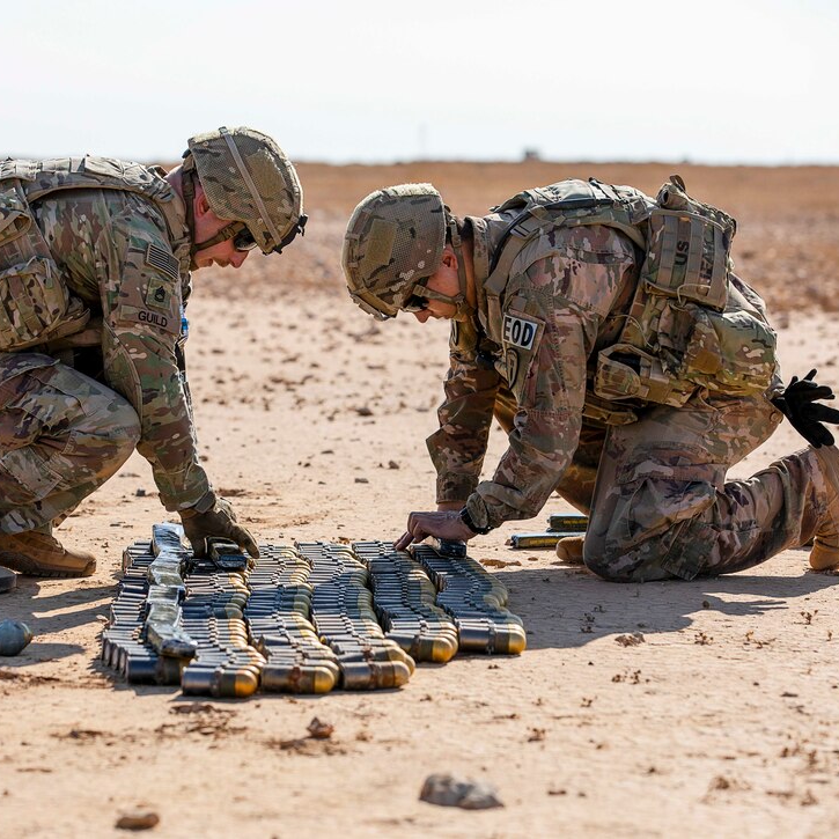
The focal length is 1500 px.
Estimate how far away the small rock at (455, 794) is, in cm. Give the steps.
Opposite edges: (419, 791), (503, 804)
Actual span ~ 24.8 cm
Span in the image = sqrt((503 - 419)**2 + (804 - 791)**2) = 85 px
Depth = focal length * actual span / span in the image = 1500 * 24.8 / 85 = 437.6 cm
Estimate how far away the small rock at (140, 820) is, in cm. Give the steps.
Opposite edges: (115, 821), (160, 821)
Actual span ~ 12.5 cm
Span in the image = 160 - 115 = 45 px
Depth = focal length * actual span / span in the image = 1500 * 12.5 / 45 = 416.7 cm
